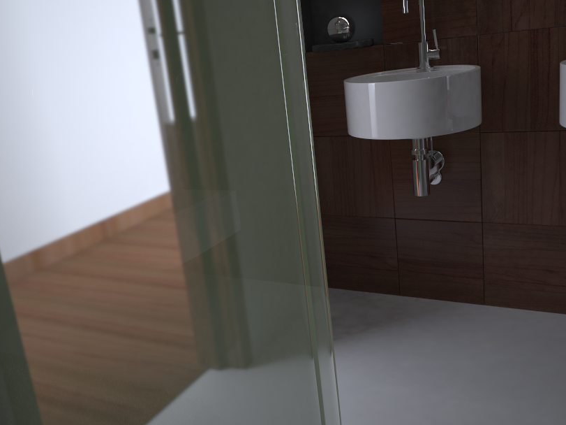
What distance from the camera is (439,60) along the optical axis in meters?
2.09

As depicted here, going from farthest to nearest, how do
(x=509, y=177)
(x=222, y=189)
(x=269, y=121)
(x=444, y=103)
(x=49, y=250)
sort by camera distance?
(x=509, y=177) > (x=444, y=103) > (x=269, y=121) > (x=222, y=189) > (x=49, y=250)

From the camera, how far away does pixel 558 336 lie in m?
2.02

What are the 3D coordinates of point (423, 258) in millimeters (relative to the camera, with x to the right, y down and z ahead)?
(527, 174, 2337)

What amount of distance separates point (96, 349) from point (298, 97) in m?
0.38

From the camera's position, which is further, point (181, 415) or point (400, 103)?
point (400, 103)

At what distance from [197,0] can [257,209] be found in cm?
21

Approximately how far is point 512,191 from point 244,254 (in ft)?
5.59

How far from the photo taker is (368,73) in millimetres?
2222

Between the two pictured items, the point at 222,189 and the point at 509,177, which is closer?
the point at 222,189

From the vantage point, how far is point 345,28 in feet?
7.09

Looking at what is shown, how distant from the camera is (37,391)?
0.40m

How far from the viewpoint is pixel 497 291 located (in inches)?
88.2

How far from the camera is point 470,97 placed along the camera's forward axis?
1.81m

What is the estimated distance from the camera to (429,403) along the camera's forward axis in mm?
1747

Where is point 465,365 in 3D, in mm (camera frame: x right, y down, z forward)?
(557, 467, 1911)

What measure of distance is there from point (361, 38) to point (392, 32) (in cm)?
20

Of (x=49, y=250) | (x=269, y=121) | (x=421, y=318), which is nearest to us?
(x=49, y=250)

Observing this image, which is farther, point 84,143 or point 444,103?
point 444,103

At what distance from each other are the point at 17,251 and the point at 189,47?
0.23m

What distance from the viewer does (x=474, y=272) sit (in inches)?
88.9

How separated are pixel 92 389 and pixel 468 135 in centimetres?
189

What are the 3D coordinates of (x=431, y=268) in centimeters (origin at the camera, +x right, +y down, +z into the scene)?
(55, 21, 233)
